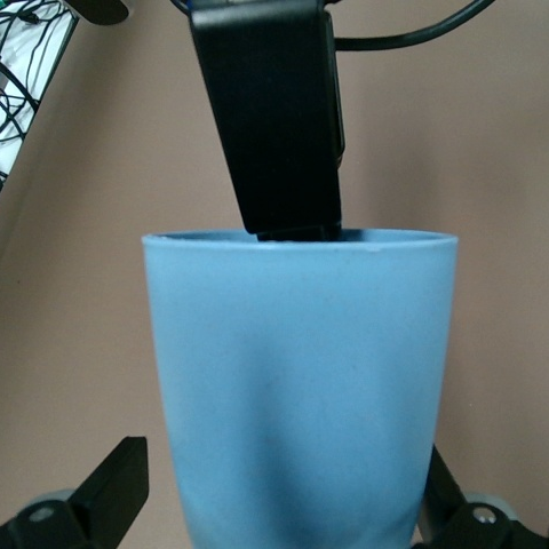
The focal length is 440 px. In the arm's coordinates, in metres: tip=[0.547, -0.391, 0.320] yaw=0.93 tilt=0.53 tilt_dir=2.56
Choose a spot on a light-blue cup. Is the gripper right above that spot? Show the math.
Light-blue cup: at (300, 349)
Spot straight below the gripper: (280, 447)
Gap right in the image: about 0.013 m
Gap up in the image: about 0.012 m
Image right, in the arm's axes = (cos(yaw), sin(yaw)) = (cos(0.93), sin(0.93)) = (0.598, 0.802)
Image up, in the arm's axes = (-sin(yaw), cos(yaw)) = (-0.802, 0.598)
Move = gap right * image right + gap up * image up = 0.013 * (0.598, 0.802) + 0.012 * (-0.802, 0.598) = (-0.002, 0.018) m
New position = tip + move = (0.547, -0.391) + (-0.002, 0.018) = (0.545, -0.373) m
Distance to move = sqrt((-0.002)^2 + 0.018^2) = 0.018 m
Lined up (within 0.02 m)? 0.018 < 0.02, so yes
